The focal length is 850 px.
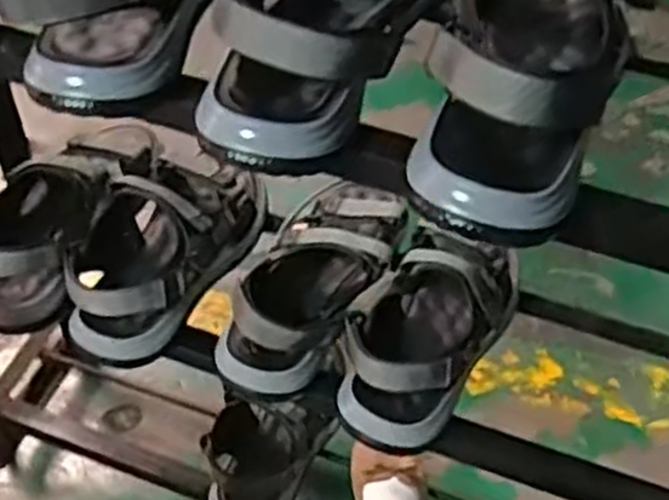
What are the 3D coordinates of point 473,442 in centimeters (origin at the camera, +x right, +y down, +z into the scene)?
(11.8, 16.4, 72.6)

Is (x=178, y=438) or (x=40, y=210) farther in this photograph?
(x=178, y=438)

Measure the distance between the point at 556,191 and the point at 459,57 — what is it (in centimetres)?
9.0

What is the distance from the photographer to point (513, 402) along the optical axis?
1.212 m

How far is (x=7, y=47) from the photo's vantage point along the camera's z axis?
57.2 cm

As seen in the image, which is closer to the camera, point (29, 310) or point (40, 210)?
point (29, 310)

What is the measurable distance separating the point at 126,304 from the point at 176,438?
1.541ft

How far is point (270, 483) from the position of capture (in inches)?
37.70

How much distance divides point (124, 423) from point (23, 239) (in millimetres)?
425

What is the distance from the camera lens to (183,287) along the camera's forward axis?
0.757 m

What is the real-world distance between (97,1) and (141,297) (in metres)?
0.284

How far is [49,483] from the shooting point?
43.77 inches

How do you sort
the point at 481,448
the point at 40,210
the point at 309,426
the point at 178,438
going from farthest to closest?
the point at 178,438 > the point at 309,426 > the point at 40,210 > the point at 481,448

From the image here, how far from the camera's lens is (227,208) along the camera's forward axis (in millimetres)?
813

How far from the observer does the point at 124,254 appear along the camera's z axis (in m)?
0.793

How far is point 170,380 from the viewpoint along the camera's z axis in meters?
1.202

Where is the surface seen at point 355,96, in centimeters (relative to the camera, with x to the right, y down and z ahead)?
(1.3, -9.3, 51.6)

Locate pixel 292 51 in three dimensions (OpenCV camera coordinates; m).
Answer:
(-0.023, -0.108, 0.466)

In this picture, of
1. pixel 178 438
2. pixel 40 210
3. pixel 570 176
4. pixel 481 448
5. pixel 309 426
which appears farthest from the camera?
pixel 178 438

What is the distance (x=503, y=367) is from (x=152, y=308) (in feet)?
2.173

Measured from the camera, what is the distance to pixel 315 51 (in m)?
0.464

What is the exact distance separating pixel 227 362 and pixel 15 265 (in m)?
0.204
